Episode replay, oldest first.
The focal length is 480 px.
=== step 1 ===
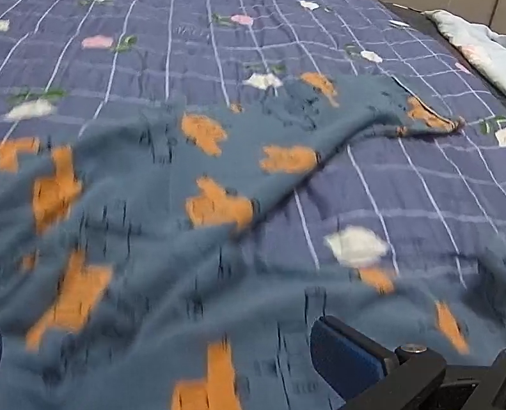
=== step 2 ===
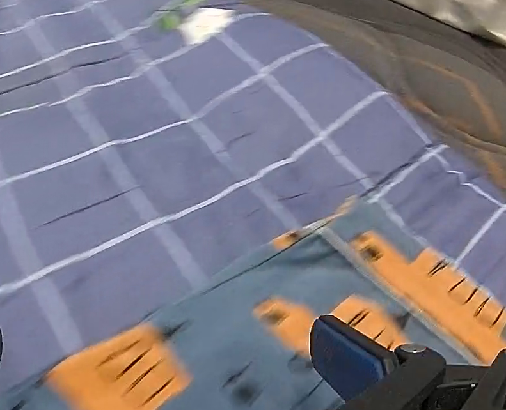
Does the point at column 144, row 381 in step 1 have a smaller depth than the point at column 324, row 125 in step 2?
yes

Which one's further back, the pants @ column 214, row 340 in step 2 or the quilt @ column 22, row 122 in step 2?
quilt

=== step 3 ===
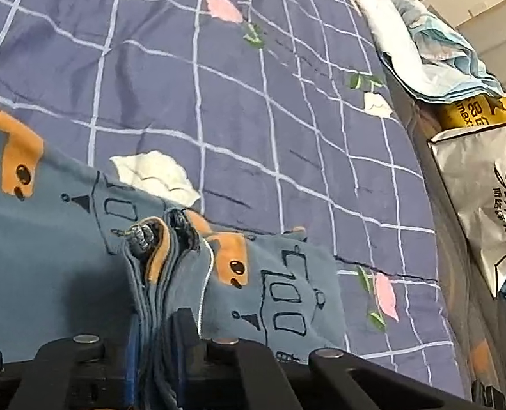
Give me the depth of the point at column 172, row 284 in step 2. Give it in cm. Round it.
21

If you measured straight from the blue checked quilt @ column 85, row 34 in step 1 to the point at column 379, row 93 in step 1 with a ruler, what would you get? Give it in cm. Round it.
39

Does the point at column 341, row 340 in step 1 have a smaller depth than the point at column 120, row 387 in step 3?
no

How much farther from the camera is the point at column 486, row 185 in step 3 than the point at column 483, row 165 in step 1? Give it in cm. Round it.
28

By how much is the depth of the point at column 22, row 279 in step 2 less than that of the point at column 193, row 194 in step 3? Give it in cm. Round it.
6

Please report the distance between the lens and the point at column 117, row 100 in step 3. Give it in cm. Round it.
25

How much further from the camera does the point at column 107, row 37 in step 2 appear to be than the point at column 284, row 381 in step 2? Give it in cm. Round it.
20

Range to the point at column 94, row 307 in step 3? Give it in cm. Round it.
17

